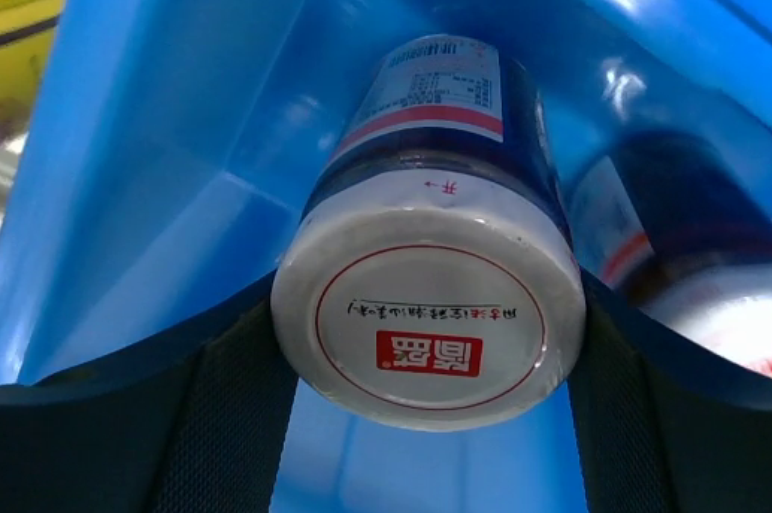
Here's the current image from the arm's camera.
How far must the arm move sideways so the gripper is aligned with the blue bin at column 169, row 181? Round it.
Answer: Probably 7 centimetres to the left.
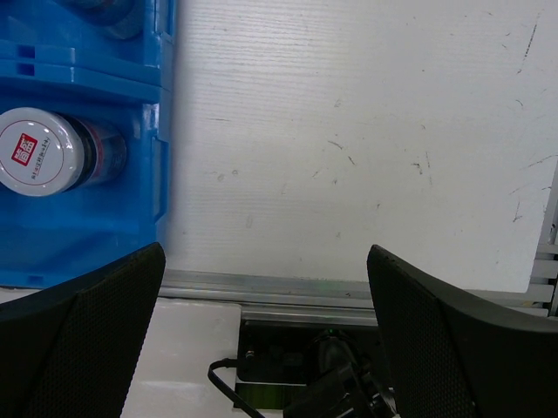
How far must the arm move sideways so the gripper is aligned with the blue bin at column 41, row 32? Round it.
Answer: Probably 21 centimetres to the left.
